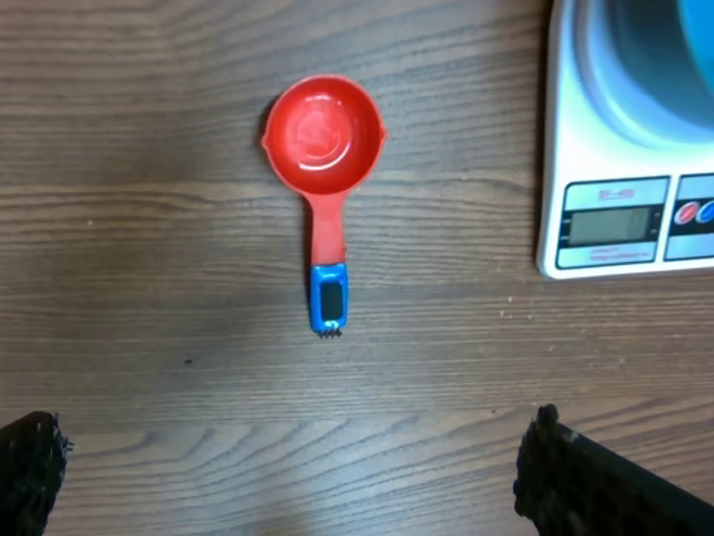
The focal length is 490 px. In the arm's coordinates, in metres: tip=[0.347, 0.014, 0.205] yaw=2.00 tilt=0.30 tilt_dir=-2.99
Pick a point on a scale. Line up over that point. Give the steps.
Scale: at (659, 194)
Spot straight below the gripper: (268, 266)
Offset right in the image ≈ 0.239 m
Offset up in the image ≈ 0.048 m
Image right, in the arm's axes = (cos(yaw), sin(yaw)) = (cos(2.00), sin(2.00)) = (-0.416, 0.909)
Image up, in the arm's axes = (-sin(yaw), cos(yaw)) = (-0.909, -0.416)
Move = offset right · image right + offset up · image up = 0.239 · (-0.416, 0.909) + 0.048 · (-0.909, -0.416) = (-0.143, 0.197) m
Target = tip + move = (0.347, 0.014) + (-0.143, 0.197) = (0.204, 0.211) m
Length of the move = √((-0.143)² + 0.197²) = 0.243 m
Lined up already (within 0.02 m)? 0.243 ≥ 0.02, so no
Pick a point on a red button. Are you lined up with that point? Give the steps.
Red button: at (686, 215)
Spot straight below the gripper: (268, 266)
Offset right in the image ≈ 0.261 m
Offset up in the image ≈ 0.035 m
Image right, in the arm's axes = (cos(yaw), sin(yaw)) = (cos(2.00), sin(2.00)) = (-0.416, 0.909)
Image up, in the arm's axes = (-sin(yaw), cos(yaw)) = (-0.909, -0.416)
Move = offset right · image right + offset up · image up = 0.261 · (-0.416, 0.909) + 0.035 · (-0.909, -0.416) = (-0.140, 0.223) m
Target = tip + move = (0.347, 0.014) + (-0.140, 0.223) = (0.207, 0.237) m
Length of the move = √((-0.140)² + 0.223²) = 0.263 m
Lined up (within 0.02 m)? 0.263 ≥ 0.02, so no
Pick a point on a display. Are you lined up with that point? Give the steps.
Display: at (600, 225)
Spot straight below the gripper: (268, 266)
Offset right in the image ≈ 0.204 m
Offset up in the image ≈ 0.029 m
Image right, in the arm's axes = (cos(yaw), sin(yaw)) = (cos(2.00), sin(2.00)) = (-0.416, 0.909)
Image up, in the arm's axes = (-sin(yaw), cos(yaw)) = (-0.909, -0.416)
Move = offset right · image right + offset up · image up = 0.204 · (-0.416, 0.909) + 0.029 · (-0.909, -0.416) = (-0.111, 0.173) m
Target = tip + move = (0.347, 0.014) + (-0.111, 0.173) = (0.236, 0.187) m
Length of the move = √((-0.111)² + 0.173²) = 0.206 m
Lined up (within 0.02 m)? 0.206 ≥ 0.02, so no
